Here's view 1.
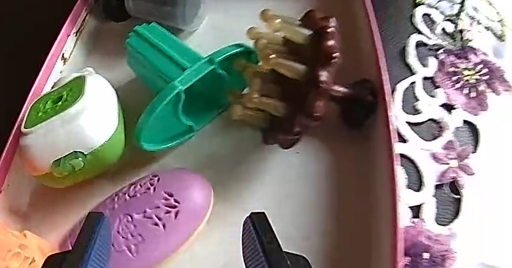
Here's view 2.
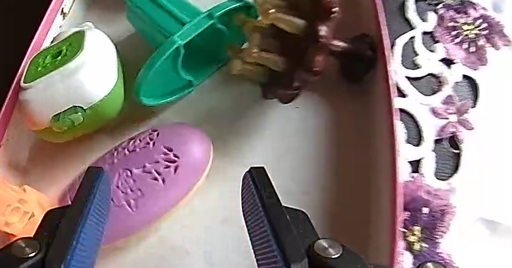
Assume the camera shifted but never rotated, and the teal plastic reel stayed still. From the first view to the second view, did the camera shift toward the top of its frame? No.
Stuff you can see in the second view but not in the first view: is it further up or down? Down.
